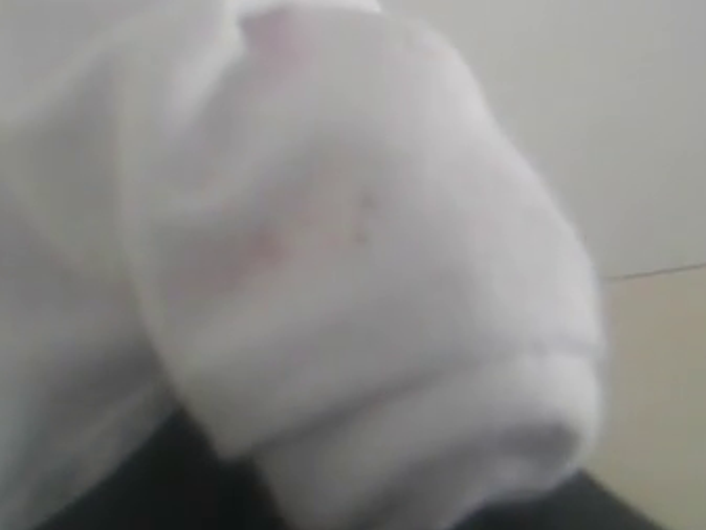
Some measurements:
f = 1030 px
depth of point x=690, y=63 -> ~52.1 centimetres.
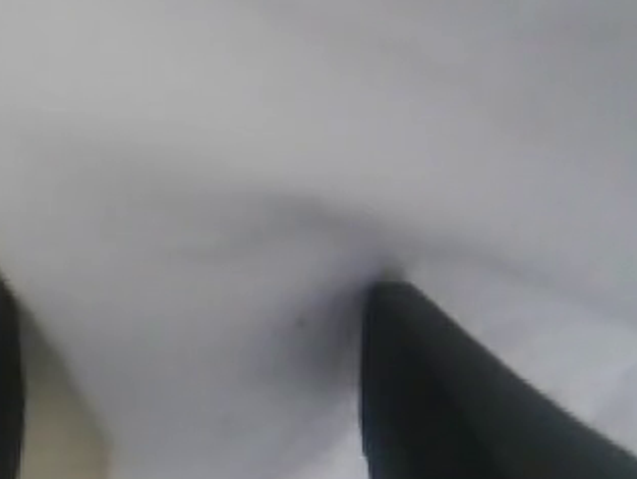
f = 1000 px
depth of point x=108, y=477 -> ~12.8 centimetres.
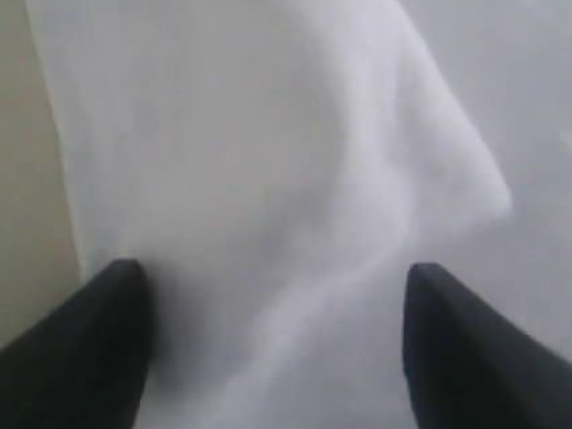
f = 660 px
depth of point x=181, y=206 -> ~13.0 centimetres.
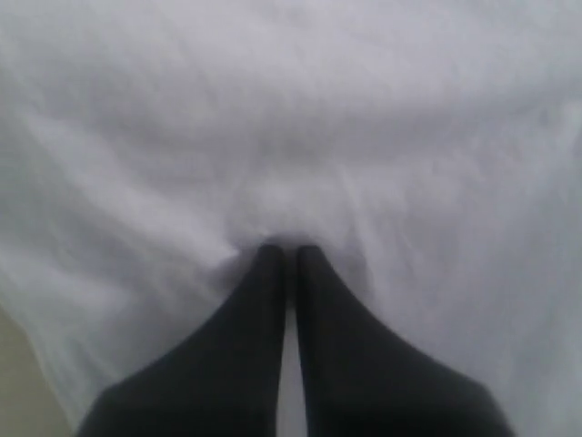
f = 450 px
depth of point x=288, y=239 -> ~12.6 centimetres.
